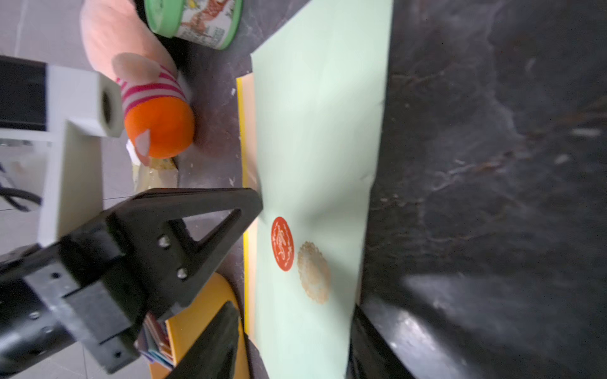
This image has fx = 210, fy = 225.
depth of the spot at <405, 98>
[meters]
It's roughly 0.085 meters from the lens.
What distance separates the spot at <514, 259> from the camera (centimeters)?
Roughly 6.7 centimeters from the viewpoint.
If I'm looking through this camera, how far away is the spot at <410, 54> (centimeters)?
Somewhere near 8.2 centimeters.
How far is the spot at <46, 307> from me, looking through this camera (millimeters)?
The spot at <46, 307> sits about 97 millimeters away.
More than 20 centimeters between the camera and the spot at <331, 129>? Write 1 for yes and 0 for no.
0
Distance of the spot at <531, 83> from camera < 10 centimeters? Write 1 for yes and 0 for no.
1
